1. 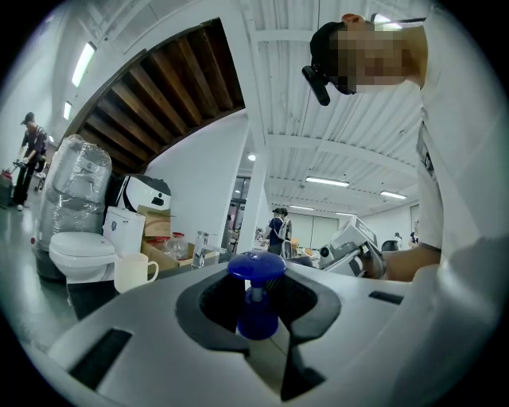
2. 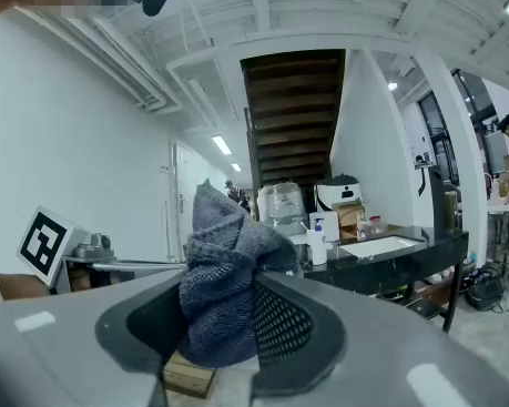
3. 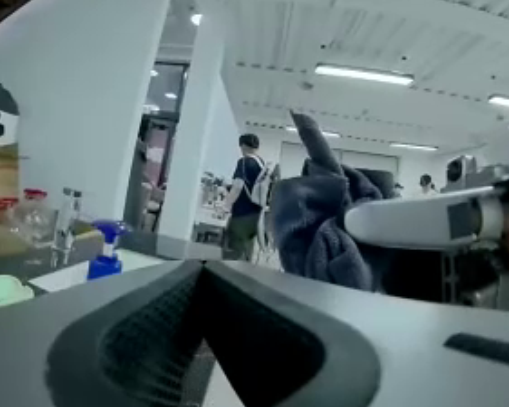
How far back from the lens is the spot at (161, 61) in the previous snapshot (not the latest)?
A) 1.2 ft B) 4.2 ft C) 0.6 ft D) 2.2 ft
B
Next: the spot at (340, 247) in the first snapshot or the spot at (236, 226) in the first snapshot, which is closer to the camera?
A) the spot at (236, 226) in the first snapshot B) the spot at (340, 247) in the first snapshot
B
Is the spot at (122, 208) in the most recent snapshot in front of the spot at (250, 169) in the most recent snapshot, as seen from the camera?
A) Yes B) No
A
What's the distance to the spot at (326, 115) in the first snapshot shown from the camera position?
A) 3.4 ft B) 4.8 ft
B
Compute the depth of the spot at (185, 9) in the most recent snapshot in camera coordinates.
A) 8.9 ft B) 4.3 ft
A
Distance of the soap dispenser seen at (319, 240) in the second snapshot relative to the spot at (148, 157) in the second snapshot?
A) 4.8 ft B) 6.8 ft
B
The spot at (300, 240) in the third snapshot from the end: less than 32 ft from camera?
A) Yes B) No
A
